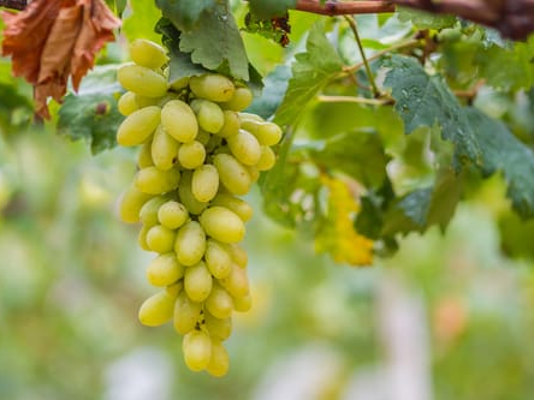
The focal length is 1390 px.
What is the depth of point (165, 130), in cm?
67.7
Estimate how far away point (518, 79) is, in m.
0.87
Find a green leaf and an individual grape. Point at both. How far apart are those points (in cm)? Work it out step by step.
Green leaf: pixel (429, 106), depth ~ 78.0 cm
Individual grape: pixel (142, 81), depth ~ 69.0 cm
Offset in the image plane ~ 15.4 cm
Depth offset = 78.0 - 69.0 = 9.0 cm
Distance = sqrt(offset in the image plane**2 + depth offset**2) = sqrt(15.4**2 + 9.0**2) = 17.8 cm
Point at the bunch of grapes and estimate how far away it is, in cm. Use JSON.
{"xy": [191, 196], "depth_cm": 69.2}
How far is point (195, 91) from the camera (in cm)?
69.0
